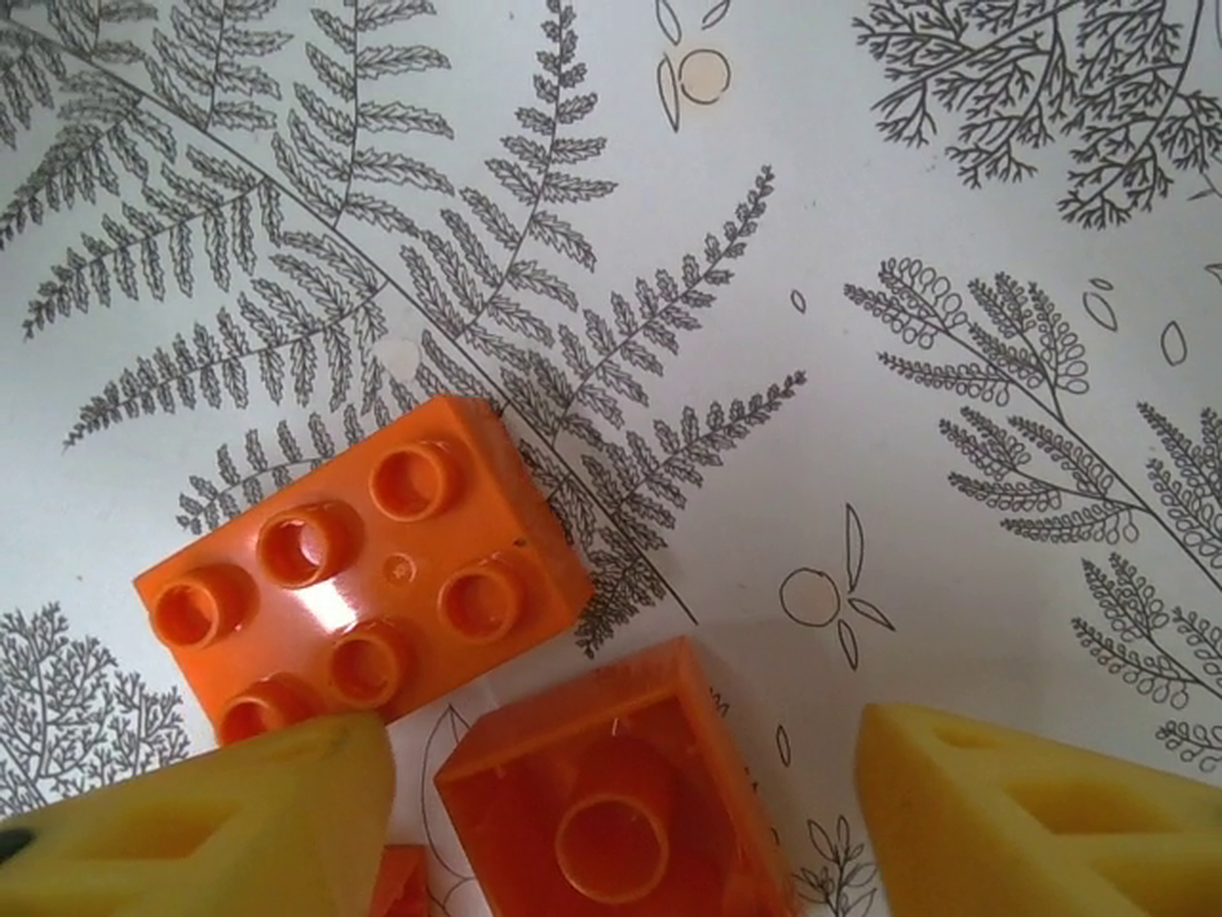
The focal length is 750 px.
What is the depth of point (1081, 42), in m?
0.10
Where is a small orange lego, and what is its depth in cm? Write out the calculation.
Pixel: (413, 564)
Edges: (300, 481), (428, 700)
Apparent size = √((428 - 300)² + (700 - 481)²) = 254 px
True size ≈ 3.1 cm
Distance from the camera = focal length · true size / apparent size = 750 · 3.1 / 254 = 9.2 cm
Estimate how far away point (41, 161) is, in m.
0.11
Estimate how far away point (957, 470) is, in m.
0.10
